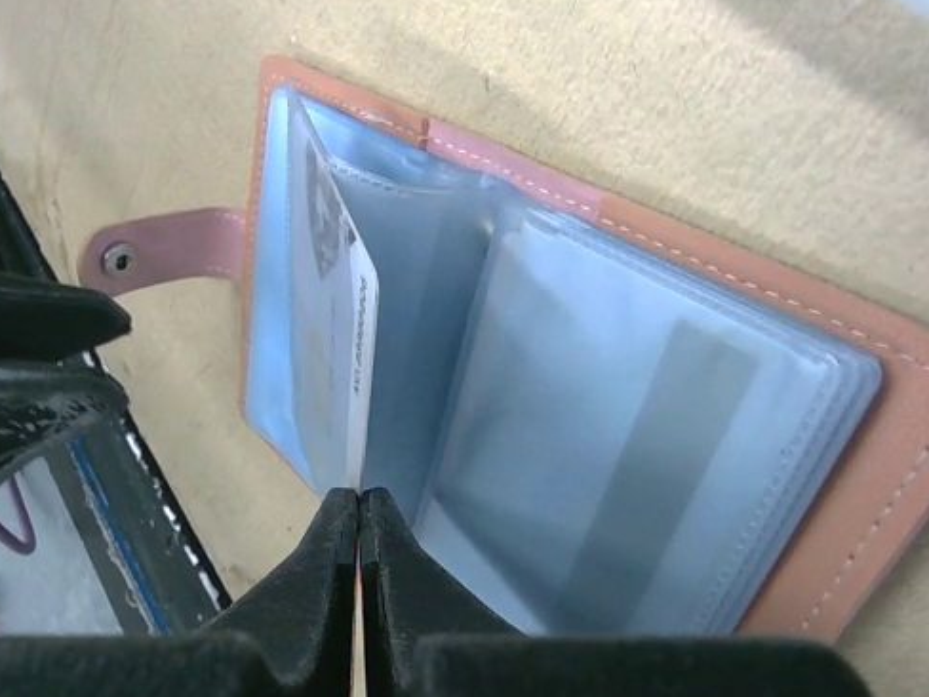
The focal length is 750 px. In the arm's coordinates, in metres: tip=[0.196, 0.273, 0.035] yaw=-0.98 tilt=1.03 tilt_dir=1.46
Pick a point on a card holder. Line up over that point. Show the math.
Card holder: pixel (861, 378)
Where the gripper would land: (418, 482)
Offset right in the image ≈ 0.077 m
Offset up in the image ≈ 0.038 m
Image right, in the arm's axes = (cos(yaw), sin(yaw)) = (cos(-0.98), sin(-0.98)) = (0.557, -0.830)
Image up, in the arm's axes = (-sin(yaw), cos(yaw)) = (0.830, 0.557)
Move = offset right * image right + offset up * image up = 0.077 * (0.557, -0.830) + 0.038 * (0.830, 0.557) = (0.074, -0.043) m
Goal = tip + move = (0.196, 0.273) + (0.074, -0.043) = (0.270, 0.230) m
Distance to move = sqrt(0.074^2 + (-0.043)^2) = 0.086 m
Lined up to begin with (within 0.02 m)? 0.086 >= 0.02, so no
